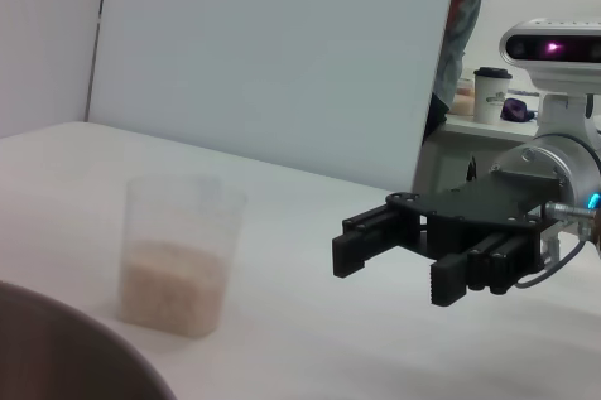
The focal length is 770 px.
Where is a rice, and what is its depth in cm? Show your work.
Pixel: (173, 282)
Edges: (121, 277), (222, 299)
Span in the image = √((222 − 121)² + (299 − 277)²) = 103 px
Actual span ≈ 5.8 cm
Distance = focal length × actual span ÷ span in the image = 770 × 5.8 ÷ 103 = 43.4 cm
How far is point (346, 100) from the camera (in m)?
0.836
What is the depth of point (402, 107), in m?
0.824
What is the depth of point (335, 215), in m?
0.709
